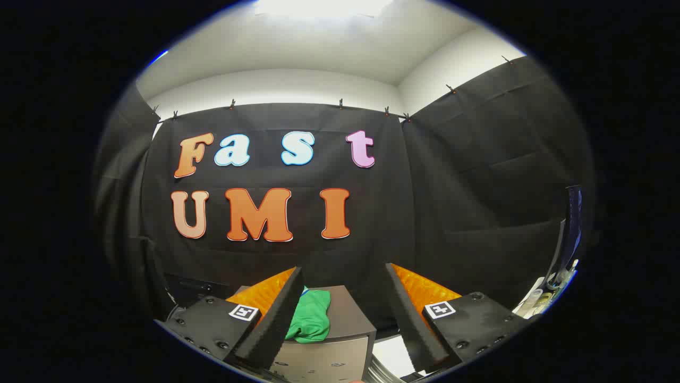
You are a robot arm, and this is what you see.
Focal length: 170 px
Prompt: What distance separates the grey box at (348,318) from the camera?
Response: 15.0 inches

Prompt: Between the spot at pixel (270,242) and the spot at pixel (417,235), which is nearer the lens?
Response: the spot at pixel (270,242)

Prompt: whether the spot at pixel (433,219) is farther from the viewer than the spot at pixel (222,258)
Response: yes

